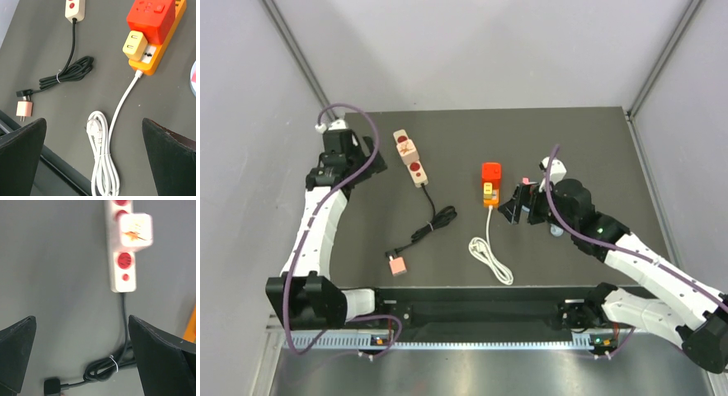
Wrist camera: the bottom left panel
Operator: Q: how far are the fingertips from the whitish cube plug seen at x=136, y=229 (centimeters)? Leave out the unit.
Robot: 21.5
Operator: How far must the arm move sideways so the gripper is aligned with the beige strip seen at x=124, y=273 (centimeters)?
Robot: right by 9.1
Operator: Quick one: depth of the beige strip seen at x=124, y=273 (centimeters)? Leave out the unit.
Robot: 34.0
